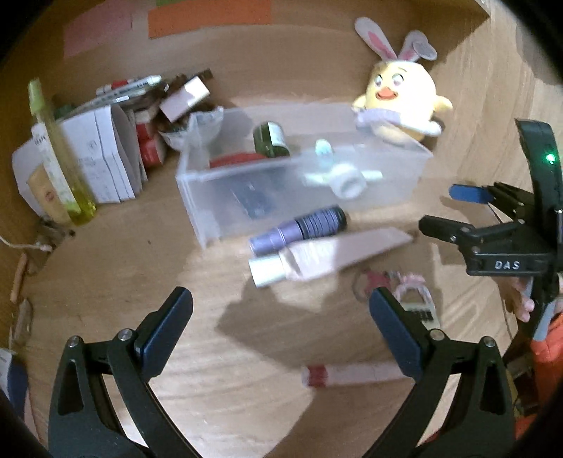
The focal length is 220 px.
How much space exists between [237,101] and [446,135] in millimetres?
420

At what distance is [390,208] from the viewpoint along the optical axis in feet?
0.774

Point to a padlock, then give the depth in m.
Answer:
(422, 314), 0.144 m

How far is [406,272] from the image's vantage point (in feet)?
0.572

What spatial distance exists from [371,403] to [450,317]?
106 millimetres

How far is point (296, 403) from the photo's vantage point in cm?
10.5

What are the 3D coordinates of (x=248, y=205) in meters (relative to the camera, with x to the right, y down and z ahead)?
(-0.027, -0.019, 0.177)

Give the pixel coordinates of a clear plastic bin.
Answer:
(197,183)

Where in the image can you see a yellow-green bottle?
(60, 159)

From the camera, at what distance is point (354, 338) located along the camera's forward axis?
137mm

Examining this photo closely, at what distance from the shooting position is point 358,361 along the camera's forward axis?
0.408 ft

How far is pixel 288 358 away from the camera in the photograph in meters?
0.128

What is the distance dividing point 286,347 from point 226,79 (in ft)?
1.295

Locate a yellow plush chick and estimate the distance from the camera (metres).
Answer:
[401, 102], 0.282 metres

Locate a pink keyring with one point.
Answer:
(373,282)

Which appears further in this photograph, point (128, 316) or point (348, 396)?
point (128, 316)

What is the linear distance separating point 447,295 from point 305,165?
0.591 ft

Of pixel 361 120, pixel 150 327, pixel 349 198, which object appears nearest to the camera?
pixel 150 327

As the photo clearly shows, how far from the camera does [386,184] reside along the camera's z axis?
0.210m

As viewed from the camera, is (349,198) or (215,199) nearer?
(215,199)

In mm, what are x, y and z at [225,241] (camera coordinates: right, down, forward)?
(-52, 13, 198)

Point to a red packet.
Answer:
(236, 160)

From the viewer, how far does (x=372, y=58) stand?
1.071 ft
